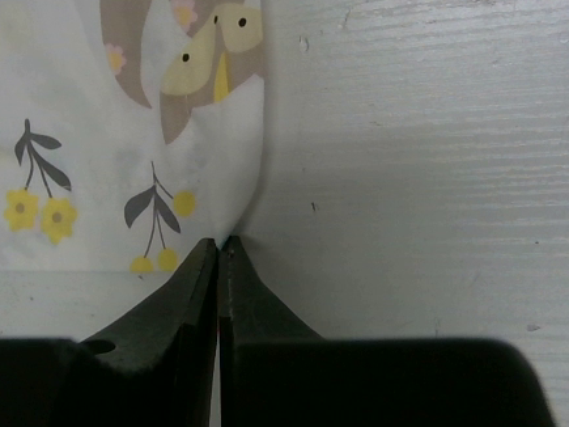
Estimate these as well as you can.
[INFO] closest to lens, the spot at pixel <28, 148> or the spot at pixel <551, 216>: The spot at pixel <551, 216>.
[INFO] the spot at pixel <442, 325> z-depth: 14.5 cm.
[INFO] the spot at pixel <268, 366> distance to camera: 3.3 cm.
[INFO] sensor-to-spot at pixel <77, 132> distance: 15.6 cm.
[INFO] the spot at pixel <283, 87> z-depth: 14.1 cm.
[INFO] the spot at pixel <551, 216> to the spot at pixel <77, 132> dist: 13.5 cm.
[INFO] viewer distance to the spot at pixel <236, 223>: 15.1 cm.
